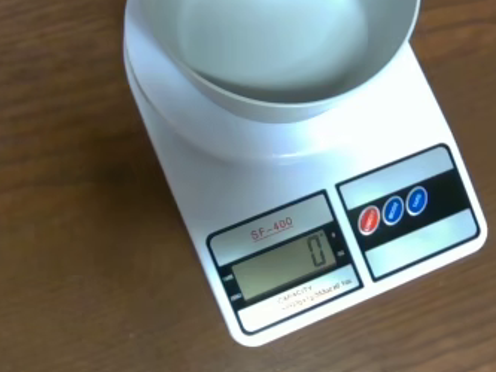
### After the wrist spins the camera 360 degrees about its viewing axis, where does the white scale at (326, 203) appear, left or right?
Right.

### Would lifting the white scale at (326, 203) straight up in the picture leave it on the left side of the image?
No.

